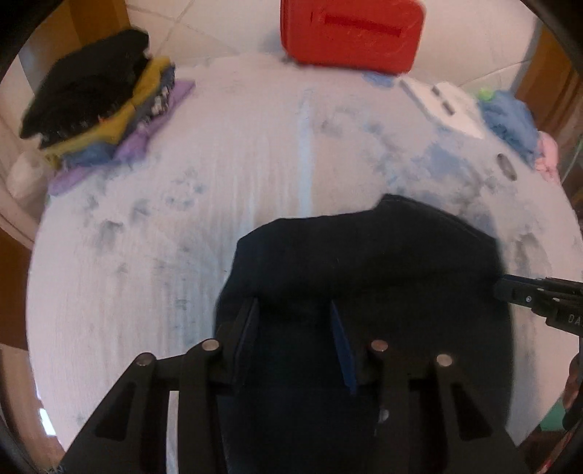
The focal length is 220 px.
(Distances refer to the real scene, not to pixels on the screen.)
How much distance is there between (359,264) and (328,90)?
354 millimetres

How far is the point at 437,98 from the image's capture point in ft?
1.175

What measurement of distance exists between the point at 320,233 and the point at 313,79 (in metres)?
0.383

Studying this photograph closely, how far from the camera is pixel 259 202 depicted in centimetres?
22.4

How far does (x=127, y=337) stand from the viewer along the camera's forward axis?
16.4 cm

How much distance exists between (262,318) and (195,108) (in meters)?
0.362

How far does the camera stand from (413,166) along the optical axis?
0.253 m

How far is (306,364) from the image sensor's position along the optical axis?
10.6 cm

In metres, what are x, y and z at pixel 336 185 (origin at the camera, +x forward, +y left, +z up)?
(0.235, -0.049, 0.066)

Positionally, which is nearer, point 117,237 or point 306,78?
point 117,237

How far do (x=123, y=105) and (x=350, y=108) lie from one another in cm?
36.0

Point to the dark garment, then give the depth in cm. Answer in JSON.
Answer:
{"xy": [364, 263], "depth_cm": 12.6}

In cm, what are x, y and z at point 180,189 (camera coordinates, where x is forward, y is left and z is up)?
(23.3, 12.8, 6.5)

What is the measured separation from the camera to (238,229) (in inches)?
8.32

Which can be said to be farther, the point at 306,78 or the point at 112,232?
the point at 306,78

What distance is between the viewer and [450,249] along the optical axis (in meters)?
0.141

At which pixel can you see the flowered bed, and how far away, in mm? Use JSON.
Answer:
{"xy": [219, 182], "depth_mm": 235}

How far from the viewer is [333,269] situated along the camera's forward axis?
12.2cm

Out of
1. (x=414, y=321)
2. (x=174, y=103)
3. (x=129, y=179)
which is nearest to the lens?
(x=414, y=321)
